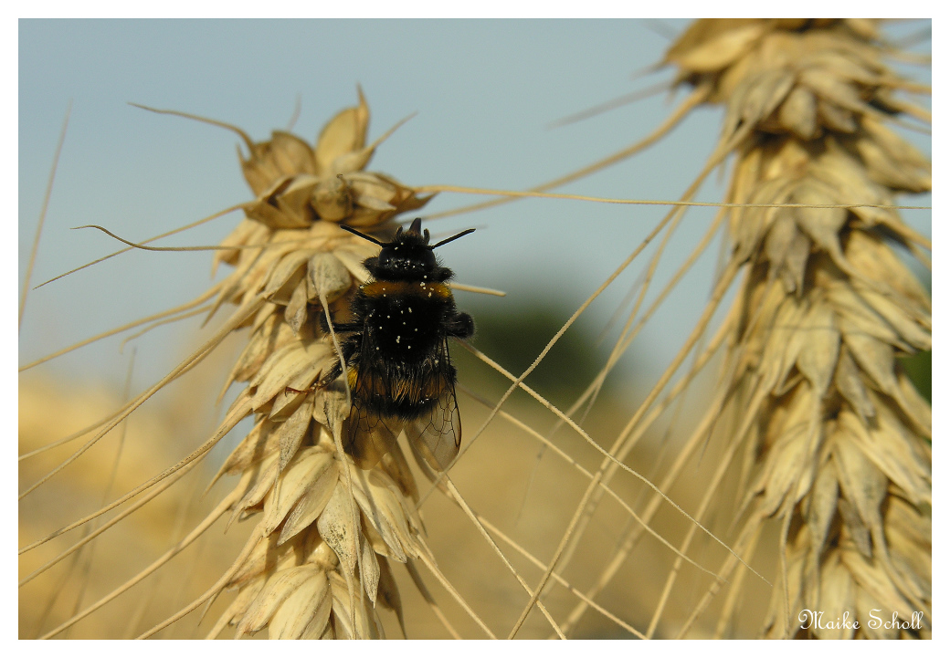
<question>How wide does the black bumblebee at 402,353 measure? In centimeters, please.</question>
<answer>1.0 centimeters</answer>
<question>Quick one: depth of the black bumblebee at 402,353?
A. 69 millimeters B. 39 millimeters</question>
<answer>A. 69 millimeters</answer>
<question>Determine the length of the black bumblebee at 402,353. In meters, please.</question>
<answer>0.019 meters</answer>
